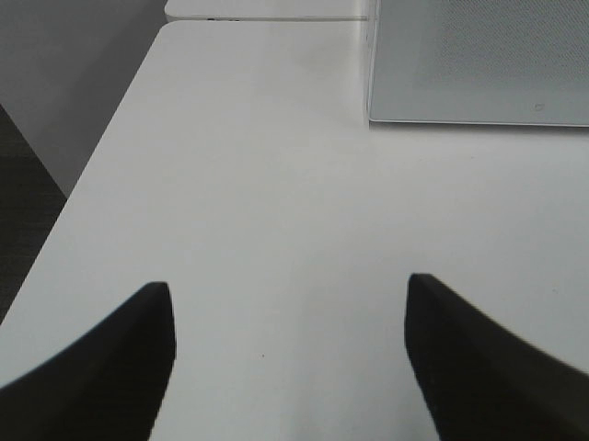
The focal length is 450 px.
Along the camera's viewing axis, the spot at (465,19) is 0.425 m out.
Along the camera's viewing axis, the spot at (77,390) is 0.072 m out.
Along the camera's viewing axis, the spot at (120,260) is 0.443 m out.
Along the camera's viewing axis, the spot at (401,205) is 0.465 m out.
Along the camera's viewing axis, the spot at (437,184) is 0.480 m out.
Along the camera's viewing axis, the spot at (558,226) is 0.436 m out.
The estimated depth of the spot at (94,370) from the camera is 0.078 m.
